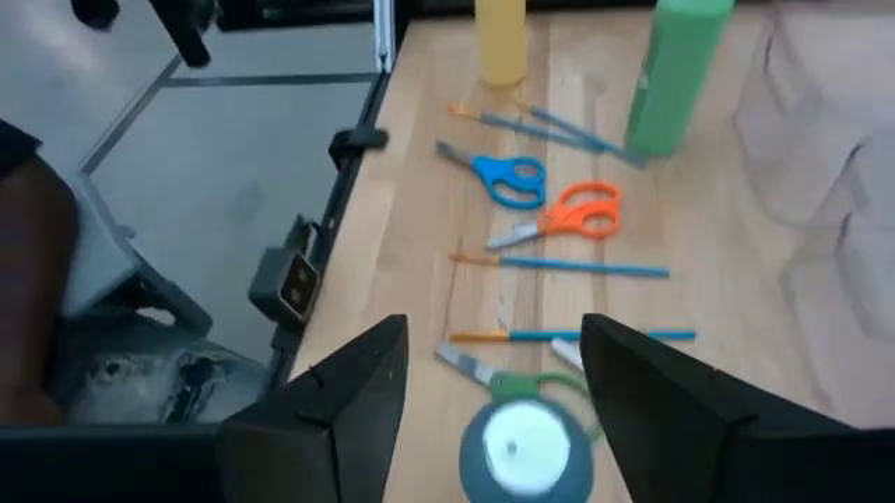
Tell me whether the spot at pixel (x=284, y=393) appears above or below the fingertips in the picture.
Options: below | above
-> below
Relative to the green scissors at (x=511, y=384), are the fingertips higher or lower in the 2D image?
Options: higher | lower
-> higher
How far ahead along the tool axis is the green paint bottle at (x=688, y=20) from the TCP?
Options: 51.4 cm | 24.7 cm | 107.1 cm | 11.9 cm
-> 24.7 cm
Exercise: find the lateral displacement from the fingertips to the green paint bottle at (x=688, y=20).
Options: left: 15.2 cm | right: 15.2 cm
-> right: 15.2 cm
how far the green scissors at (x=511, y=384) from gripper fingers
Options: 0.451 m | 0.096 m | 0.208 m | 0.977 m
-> 0.208 m
